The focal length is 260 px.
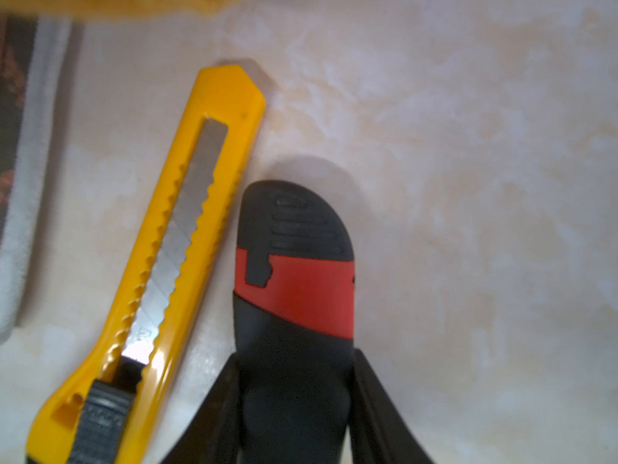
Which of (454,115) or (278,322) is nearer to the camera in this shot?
(278,322)

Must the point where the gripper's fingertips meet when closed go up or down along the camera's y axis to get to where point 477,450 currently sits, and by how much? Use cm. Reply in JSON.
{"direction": "down", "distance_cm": 3.0}

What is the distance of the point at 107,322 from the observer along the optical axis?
0.272ft

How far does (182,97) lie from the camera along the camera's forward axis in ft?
0.290

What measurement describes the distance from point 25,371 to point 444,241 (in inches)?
6.37

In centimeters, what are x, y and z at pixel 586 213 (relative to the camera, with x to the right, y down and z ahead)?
(10.3, -0.7, 10.3)

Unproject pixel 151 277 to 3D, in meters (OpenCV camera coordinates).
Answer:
(-0.053, 0.014, 0.084)

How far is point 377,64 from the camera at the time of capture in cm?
9.3

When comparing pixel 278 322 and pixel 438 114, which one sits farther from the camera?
pixel 438 114

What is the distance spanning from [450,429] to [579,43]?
14.1cm

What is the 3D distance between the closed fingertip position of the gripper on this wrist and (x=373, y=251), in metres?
0.050

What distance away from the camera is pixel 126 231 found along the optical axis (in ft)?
0.297

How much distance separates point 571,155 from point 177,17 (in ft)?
0.494

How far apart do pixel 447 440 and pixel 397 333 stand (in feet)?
0.144

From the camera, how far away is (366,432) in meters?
0.073

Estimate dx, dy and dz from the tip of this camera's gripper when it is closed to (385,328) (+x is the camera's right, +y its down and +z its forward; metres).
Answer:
(0.034, -0.014, 0.003)

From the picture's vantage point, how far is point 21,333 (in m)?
0.090

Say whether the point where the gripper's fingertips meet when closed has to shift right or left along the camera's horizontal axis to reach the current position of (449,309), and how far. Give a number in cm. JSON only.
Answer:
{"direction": "right", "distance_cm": 5.7}

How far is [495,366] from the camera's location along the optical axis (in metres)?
0.104

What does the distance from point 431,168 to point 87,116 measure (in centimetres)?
12.5

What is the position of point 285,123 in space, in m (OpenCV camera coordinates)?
(-0.009, -0.036, 0.092)

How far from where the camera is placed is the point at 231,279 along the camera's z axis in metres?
0.094

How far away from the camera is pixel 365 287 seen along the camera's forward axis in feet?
0.323

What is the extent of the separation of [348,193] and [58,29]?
115 millimetres
